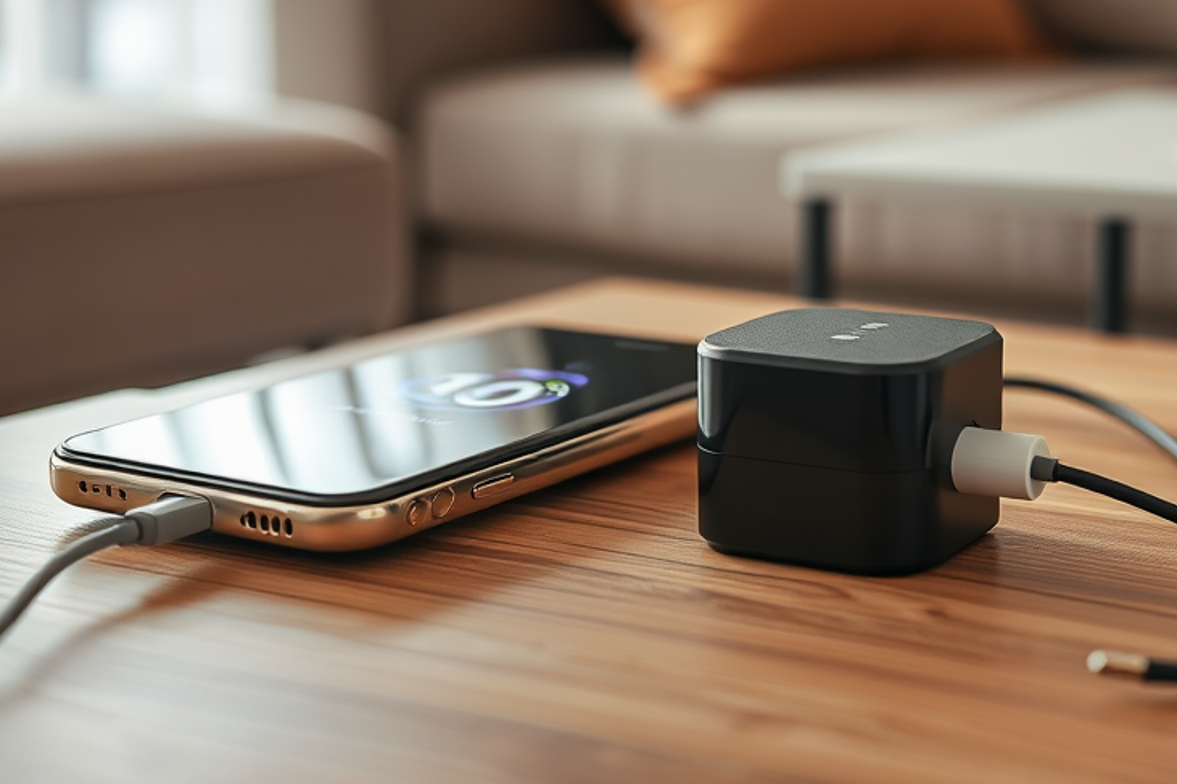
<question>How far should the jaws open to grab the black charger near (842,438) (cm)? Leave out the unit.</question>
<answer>4.7</answer>
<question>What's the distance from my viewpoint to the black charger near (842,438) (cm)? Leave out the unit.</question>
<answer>49.2</answer>
